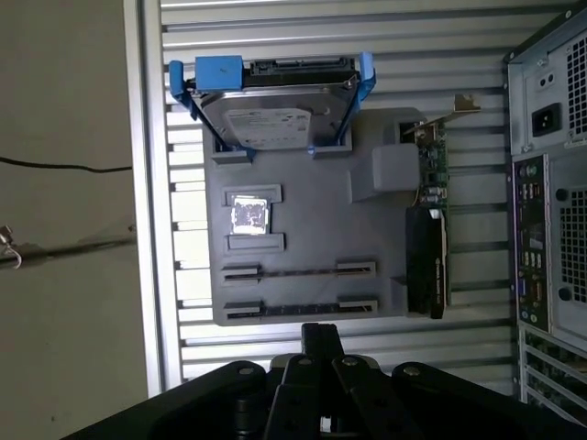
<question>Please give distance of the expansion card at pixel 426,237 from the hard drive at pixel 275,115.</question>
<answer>154 millimetres</answer>
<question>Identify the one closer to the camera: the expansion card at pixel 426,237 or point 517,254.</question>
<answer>The expansion card at pixel 426,237</answer>
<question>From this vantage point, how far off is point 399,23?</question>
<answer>360 millimetres</answer>
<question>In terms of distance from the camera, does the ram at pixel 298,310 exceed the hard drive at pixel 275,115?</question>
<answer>Yes</answer>
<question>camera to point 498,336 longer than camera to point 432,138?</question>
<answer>Yes</answer>
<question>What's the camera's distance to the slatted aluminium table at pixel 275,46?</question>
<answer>361 millimetres</answer>
